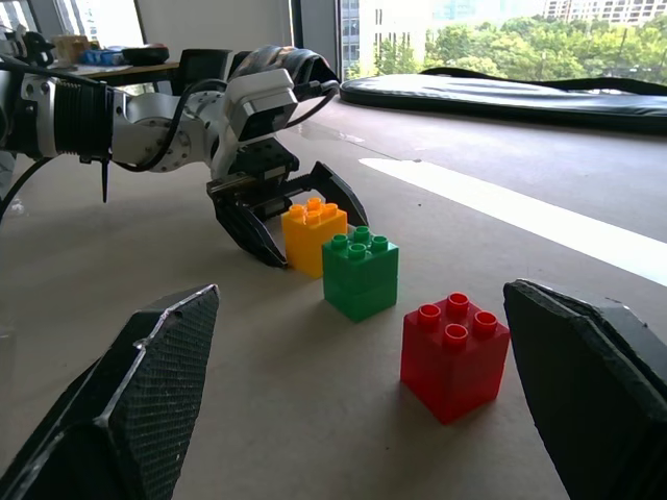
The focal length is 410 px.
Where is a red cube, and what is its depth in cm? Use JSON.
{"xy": [454, 354], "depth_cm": 15.7}
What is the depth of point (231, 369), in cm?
20.2
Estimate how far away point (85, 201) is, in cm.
40.6
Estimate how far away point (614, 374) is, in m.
0.062
